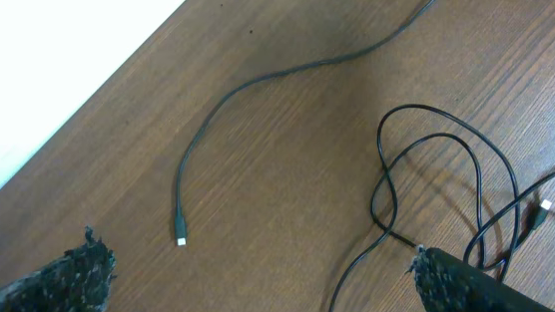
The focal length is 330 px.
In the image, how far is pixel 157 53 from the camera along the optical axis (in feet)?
1.44

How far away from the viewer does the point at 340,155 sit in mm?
346

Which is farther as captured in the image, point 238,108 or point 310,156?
point 238,108

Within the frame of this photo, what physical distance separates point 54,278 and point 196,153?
1.033 feet

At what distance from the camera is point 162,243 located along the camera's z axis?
1.156ft

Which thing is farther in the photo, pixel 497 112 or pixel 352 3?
pixel 352 3

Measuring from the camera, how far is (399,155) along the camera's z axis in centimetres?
33.4

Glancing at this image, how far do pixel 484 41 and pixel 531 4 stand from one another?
0.226 ft

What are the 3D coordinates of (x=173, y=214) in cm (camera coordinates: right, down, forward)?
(-11.7, 6.5, 36.0)

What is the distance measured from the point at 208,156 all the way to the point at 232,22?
0.19 meters

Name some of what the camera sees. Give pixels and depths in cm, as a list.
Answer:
- white wall (42, 59): 36.6 cm

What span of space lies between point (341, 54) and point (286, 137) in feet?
0.40

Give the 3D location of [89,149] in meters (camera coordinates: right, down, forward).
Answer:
(-0.243, -0.009, 0.410)

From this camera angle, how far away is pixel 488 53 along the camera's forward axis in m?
0.35

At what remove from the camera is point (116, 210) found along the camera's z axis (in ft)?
1.23

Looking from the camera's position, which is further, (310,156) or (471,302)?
(310,156)

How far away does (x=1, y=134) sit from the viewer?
0.38 metres

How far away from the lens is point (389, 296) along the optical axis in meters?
0.30
